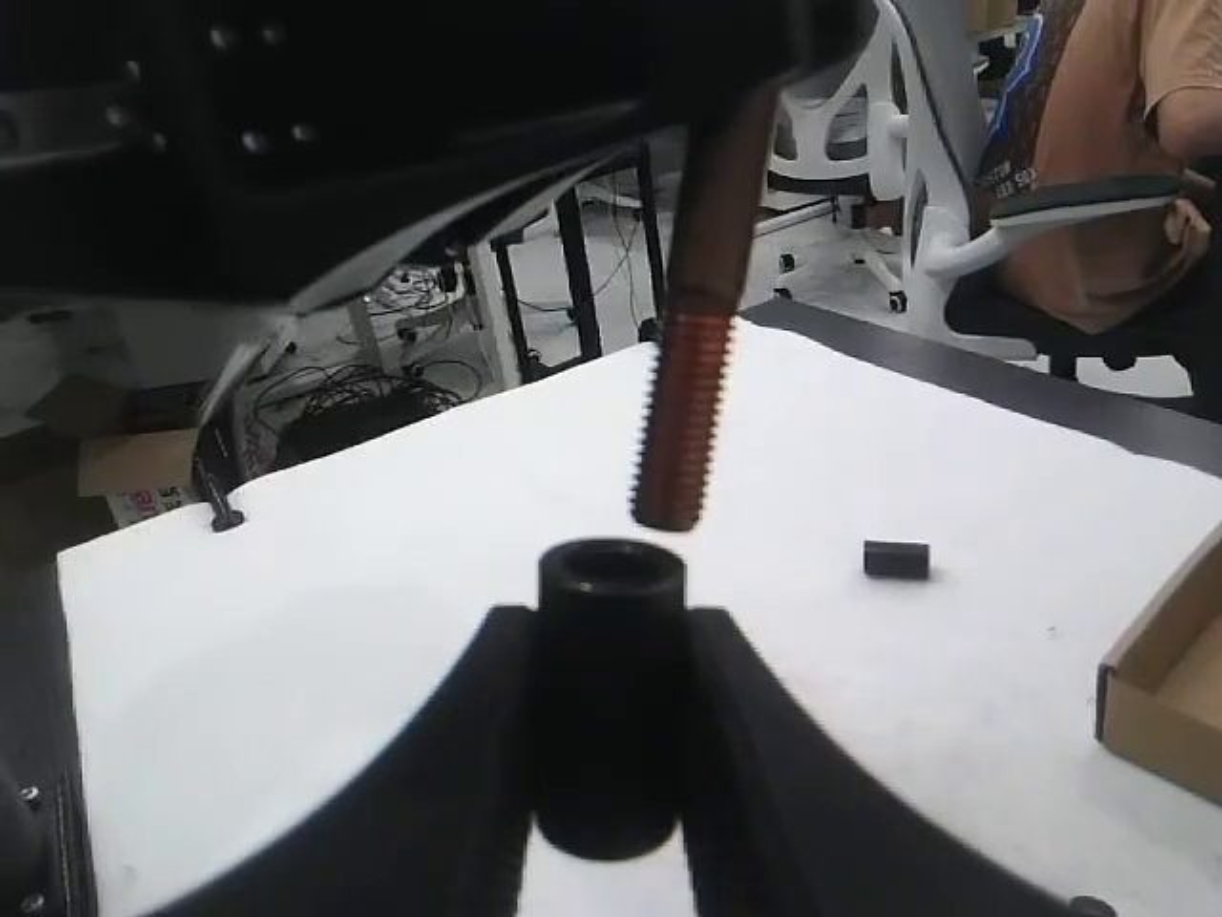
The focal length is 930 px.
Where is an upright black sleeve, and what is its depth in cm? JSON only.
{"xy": [606, 734], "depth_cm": 10.3}
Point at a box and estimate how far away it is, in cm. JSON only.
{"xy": [1163, 671], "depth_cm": 41.1}
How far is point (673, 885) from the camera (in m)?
0.360
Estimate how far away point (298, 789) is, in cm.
43.3
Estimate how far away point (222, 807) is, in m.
0.429
